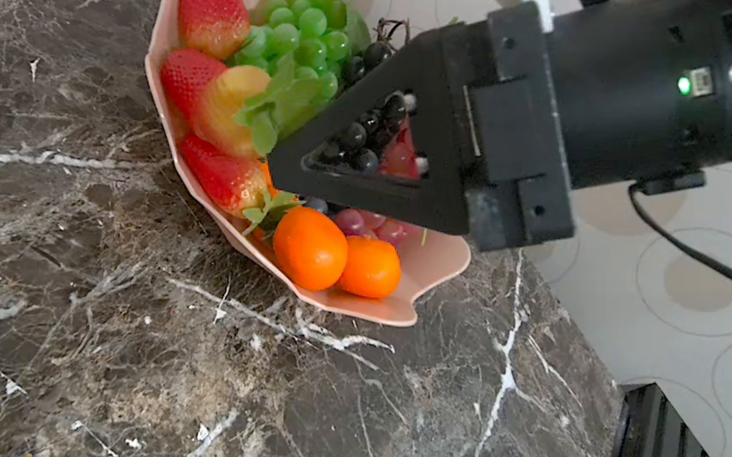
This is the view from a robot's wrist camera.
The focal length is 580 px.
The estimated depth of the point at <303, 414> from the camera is 33 cm.
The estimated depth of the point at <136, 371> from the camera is 27 cm.
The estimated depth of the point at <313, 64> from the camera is 37 cm.
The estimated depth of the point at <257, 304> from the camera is 34 cm.
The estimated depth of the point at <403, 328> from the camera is 43 cm.
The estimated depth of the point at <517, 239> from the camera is 19 cm.
